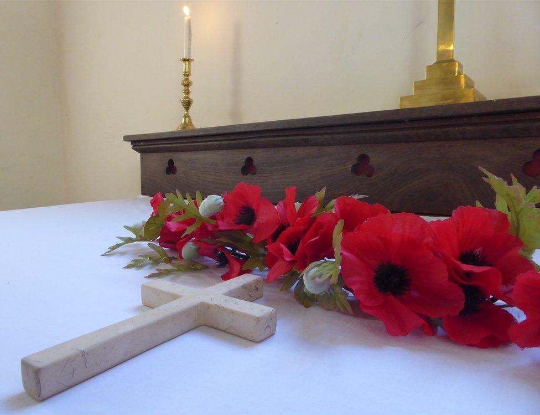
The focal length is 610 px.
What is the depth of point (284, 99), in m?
1.504
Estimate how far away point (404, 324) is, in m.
0.502
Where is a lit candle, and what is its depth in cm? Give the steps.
Position in the image: (187, 33)
Edges: (186, 5), (187, 57)
Apparent size = √((187 − 186)² + (57 − 5)²) = 52 px
Physical size ≈ 12.4 cm
Distance = focal length × physical size / apparent size = 610 × 12.4 / 52 = 145.5 cm
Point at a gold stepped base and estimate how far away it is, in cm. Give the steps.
Position in the image: (442, 86)
Edges: (399, 98), (472, 81)
Apparent size = √((472 − 399)² + (98 − 81)²) = 75 px
Physical size ≈ 12.9 cm
Distance = focal length × physical size / apparent size = 610 × 12.9 / 75 = 104.9 cm
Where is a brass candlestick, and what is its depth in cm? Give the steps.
Position in the image: (186, 95)
Edges: (186, 129), (187, 57)
Apparent size = √((187 − 186)² + (129 − 57)²) = 72 px
Physical size ≈ 18.0 cm
Distance = focal length × physical size / apparent size = 610 × 18.0 / 72 = 152.5 cm
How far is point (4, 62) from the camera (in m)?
2.082
